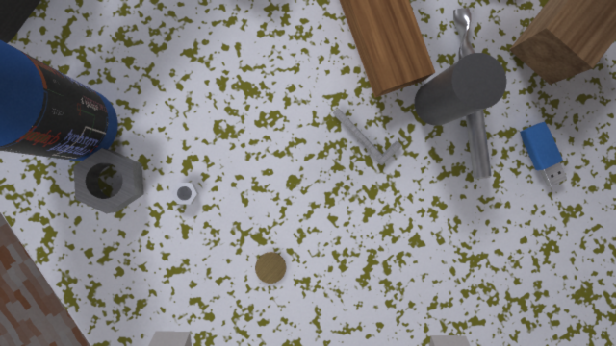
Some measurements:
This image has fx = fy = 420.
Judging by eye, the hex key located at (366, 141) is 25.9 cm from the camera.
Point (30, 123) and the nut located at (178, 196) sit about 9.4 cm from each other.
The distance between the lens and the coin located at (270, 267) is 25.4 cm.
